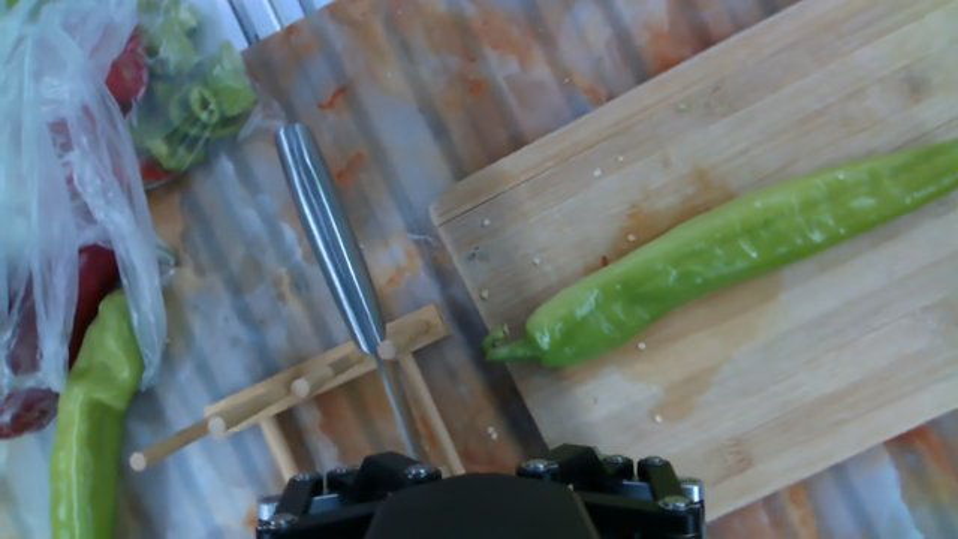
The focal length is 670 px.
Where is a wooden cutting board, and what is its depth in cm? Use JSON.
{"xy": [794, 369], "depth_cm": 37.6}
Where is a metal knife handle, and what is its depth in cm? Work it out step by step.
Location: (324, 217)
Endpoints: (337, 300), (373, 287)
Apparent size = √((373 − 337)² + (300 − 287)²) = 38 px
Actual size ≈ 1.8 cm
Distance from the camera = focal length × actual size / apparent size = 670 × 1.8 / 38 = 31.7 cm
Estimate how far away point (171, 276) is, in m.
0.433
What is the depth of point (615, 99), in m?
0.385
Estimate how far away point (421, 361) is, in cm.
41.7
